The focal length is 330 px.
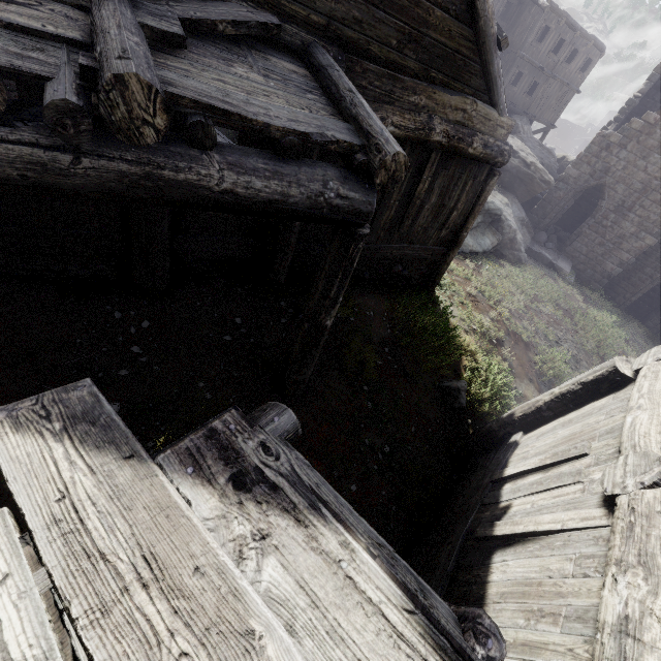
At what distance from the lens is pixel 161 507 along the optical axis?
4.81ft

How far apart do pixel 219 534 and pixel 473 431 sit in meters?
7.45

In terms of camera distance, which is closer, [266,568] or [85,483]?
[266,568]

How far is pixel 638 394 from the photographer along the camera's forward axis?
385 centimetres

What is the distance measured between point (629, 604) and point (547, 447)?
3.16 m

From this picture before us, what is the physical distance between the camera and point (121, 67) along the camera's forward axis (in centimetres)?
209

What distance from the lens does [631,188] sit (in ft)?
57.4

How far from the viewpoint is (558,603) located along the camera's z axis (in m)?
2.59

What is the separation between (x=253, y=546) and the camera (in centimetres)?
143

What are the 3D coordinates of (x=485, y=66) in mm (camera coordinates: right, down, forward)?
(2533, -4301, 5387)

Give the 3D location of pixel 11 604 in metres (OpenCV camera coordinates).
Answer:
(-1.10, 0.94, 1.14)

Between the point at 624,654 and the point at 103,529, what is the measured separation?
273 centimetres

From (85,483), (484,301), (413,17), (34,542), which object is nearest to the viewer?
(34,542)

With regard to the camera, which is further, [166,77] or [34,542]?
[166,77]

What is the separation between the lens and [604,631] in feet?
6.46

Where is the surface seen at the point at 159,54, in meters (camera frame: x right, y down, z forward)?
(-1.42, -2.29, 2.74)

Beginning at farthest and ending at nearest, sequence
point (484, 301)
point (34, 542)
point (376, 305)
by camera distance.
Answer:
1. point (484, 301)
2. point (376, 305)
3. point (34, 542)

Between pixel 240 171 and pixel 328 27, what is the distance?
299 centimetres

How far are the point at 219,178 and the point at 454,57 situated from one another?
4776 mm

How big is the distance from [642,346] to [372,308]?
18105mm

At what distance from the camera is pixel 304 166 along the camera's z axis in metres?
3.14

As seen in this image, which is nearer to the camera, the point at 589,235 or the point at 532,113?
the point at 589,235

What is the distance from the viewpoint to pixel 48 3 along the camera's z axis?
2.34 meters
